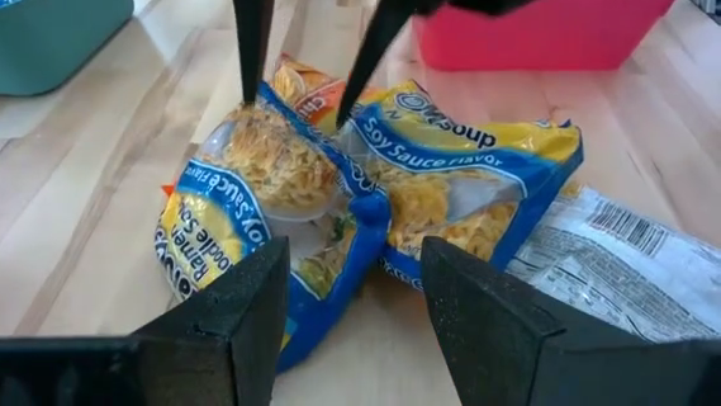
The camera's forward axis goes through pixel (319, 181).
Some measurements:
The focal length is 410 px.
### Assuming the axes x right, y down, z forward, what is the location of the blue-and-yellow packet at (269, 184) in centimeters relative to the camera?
(-2.4, 0.2, 19.4)

